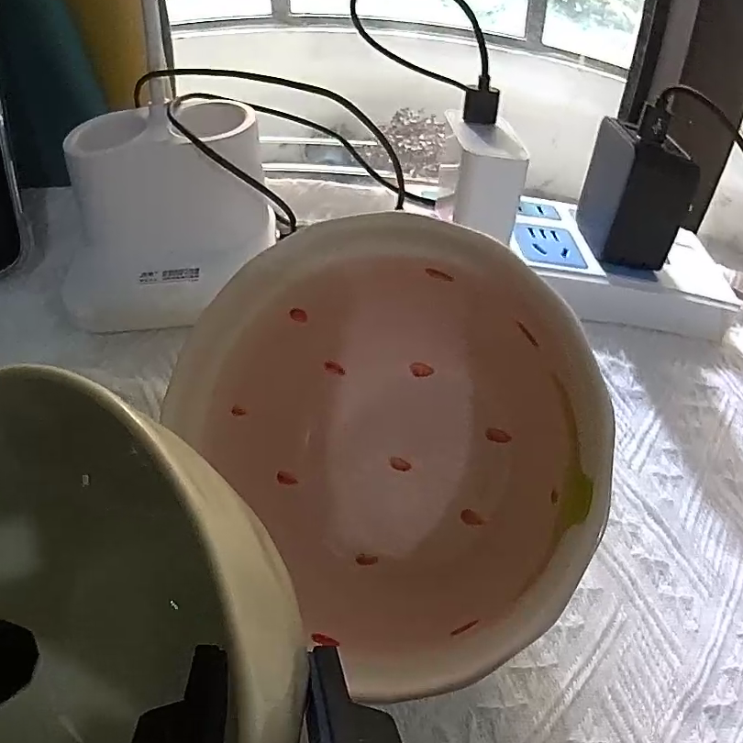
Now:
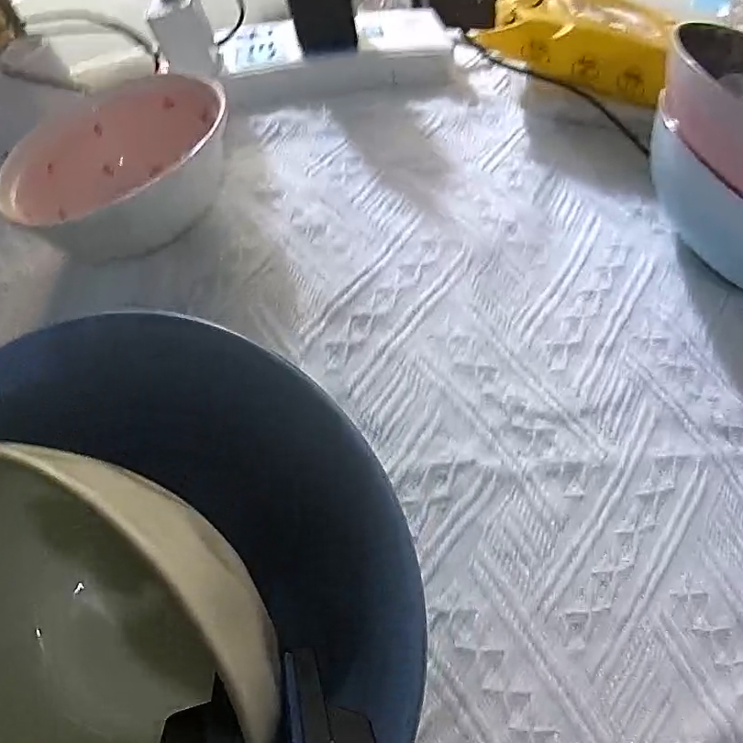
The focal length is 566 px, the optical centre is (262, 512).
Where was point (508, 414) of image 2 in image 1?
out of view
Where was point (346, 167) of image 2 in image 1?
[668, 464]
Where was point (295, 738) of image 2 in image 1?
on the gripper
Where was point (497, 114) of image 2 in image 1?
out of view
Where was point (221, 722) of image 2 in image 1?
on the gripper
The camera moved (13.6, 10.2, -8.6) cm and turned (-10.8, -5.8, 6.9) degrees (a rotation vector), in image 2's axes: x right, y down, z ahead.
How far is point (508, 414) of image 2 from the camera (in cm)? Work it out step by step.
Match in image 1: out of view, so can't triangulate
Depth by eye: about 19.4 cm
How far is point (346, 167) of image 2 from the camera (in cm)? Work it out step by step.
Match in image 1: (668, 464)
Lens distortion: too large to triangulate
Depth by eye: about 24.8 cm
